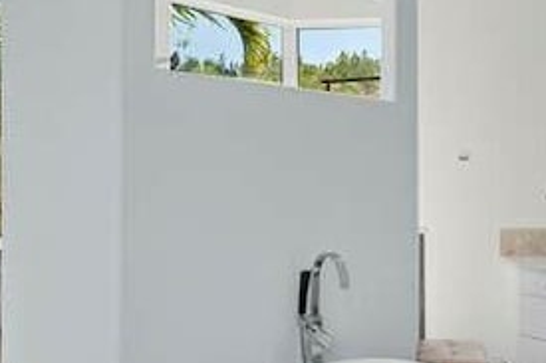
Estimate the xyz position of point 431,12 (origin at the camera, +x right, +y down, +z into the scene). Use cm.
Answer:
(101, -107, 512)

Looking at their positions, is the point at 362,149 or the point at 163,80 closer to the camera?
the point at 163,80

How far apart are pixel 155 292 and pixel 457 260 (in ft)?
9.01

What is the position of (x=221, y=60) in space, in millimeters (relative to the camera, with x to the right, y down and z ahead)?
(-218, -532, 3688)

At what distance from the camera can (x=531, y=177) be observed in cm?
490

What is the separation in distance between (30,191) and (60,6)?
1.95 feet

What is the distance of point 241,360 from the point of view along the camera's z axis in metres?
2.96

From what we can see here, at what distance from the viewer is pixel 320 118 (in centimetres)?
322

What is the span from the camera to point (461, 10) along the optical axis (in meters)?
5.06

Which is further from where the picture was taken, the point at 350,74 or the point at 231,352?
the point at 350,74

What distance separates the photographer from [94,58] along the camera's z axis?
8.81 ft

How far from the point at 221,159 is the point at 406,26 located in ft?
3.77

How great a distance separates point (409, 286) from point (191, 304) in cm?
111

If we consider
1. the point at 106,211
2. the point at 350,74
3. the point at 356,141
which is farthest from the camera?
the point at 350,74

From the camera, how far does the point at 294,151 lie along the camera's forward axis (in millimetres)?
3128

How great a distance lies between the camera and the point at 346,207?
3.30m

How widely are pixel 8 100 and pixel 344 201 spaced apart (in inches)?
50.6

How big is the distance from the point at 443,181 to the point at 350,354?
2.06 metres

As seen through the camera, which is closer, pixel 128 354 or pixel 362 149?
pixel 128 354

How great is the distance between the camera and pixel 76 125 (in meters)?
2.70

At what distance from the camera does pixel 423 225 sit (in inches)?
201

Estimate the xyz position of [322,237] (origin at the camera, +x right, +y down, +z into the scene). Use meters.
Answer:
(0.20, 0.22, 3.21)

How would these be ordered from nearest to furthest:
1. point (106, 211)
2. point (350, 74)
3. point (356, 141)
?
point (106, 211) → point (356, 141) → point (350, 74)
